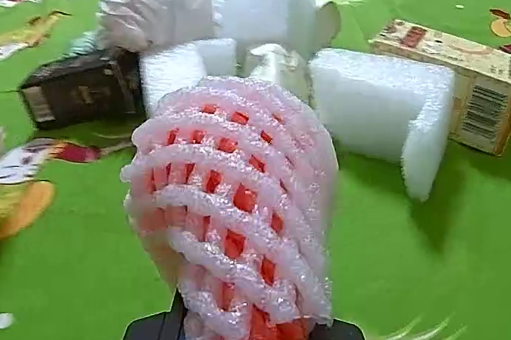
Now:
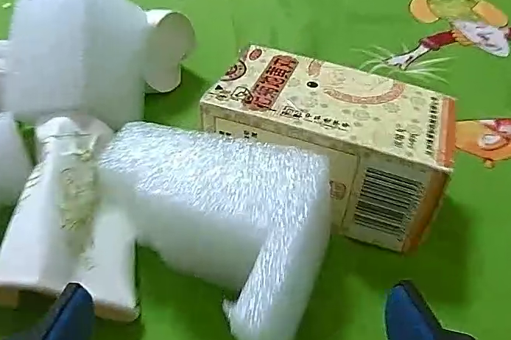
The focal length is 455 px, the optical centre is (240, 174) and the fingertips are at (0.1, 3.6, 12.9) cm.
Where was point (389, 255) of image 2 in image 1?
[484, 154]
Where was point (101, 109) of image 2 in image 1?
[295, 47]
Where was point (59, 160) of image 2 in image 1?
[278, 65]
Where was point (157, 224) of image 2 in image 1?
[352, 98]
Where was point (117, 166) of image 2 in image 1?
[323, 66]
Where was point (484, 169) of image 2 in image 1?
out of view
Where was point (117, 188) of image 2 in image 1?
[322, 79]
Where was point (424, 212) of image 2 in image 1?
[507, 122]
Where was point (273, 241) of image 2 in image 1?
[425, 110]
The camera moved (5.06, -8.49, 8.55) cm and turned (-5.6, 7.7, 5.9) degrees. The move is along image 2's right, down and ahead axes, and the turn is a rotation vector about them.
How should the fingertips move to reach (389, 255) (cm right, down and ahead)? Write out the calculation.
Same point in image 1: (484, 154)
Lens distortion: significant, but it mostly cancels in the depth
With the camera's turn undone = (484, 154) rotated by (5.6, -7.7, -5.9) degrees = (407, 91)
Shift in y = 91 - 255 = -164 px
Pixels from centre = 91 - 174 = -83 px
Depth = (focal length × move down - pixels from centre × move ahead) / shift = (455 × (-8.49) - (-83) × 8.55) / (-164) = (-3862.95 - (-709.65)) / (-164) = -3153.3 / (-164) = 19.2 cm
Right of the camera ≈ 6.6 cm
Down from the camera ≈ 3.6 cm
From the fingertips = (right, down, depth) - fingertips = (6.6, 3.6, 19.2) - (0.1, 3.6, 12.9) = (6.5, 0.0, 6.3) cm
Between the fingers? no
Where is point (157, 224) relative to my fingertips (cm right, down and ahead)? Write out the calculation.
Same point in image 1: (352, 98)
Lens distortion: small
With the camera's turn undone = (352, 98) rotated by (5.6, -7.7, -5.9) degrees = (280, 46)
Shift in y = 46 - 224 = -178 px
Pixels from centre = 46 - 174 = -128 px
Depth = (focal length × move down - pixels from centre × move ahead) / shift = (455 × (-8.49) - (-128) × 8.55) / (-178) = (-3862.95 - (-1094.4)) / (-178) = -2768.55 / (-178) = 15.6 cm
Right of the camera = (x - centre x) × depth / focal length = (157 - 240) × 15.6 / 455 = -2.8 cm
Down from the camera = (y - centre y) × depth / focal length = (224 - 174) × 15.6 / 455 = 1.7 cm
From the fingertips = (right, down, depth) - fingertips = (-2.8, 1.7, 15.6) - (0.1, 3.6, 12.9) = (-2.9, -1.9, 2.7) cm
Between the fingers? no
